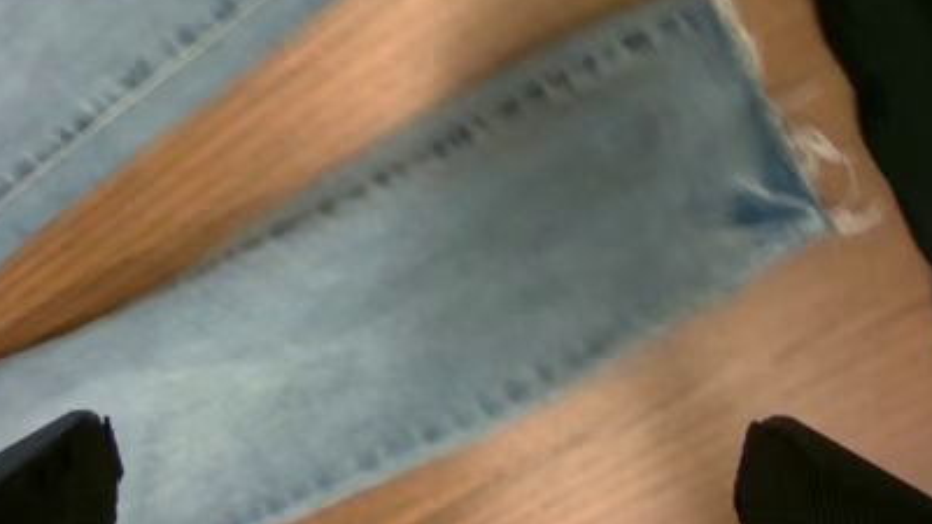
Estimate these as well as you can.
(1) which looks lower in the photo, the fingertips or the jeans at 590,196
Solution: The fingertips
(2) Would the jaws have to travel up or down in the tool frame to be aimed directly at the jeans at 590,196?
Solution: Down
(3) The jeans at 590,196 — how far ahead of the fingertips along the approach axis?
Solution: Approx. 22.7 cm
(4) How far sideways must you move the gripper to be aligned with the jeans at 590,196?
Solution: Right 7.0 cm
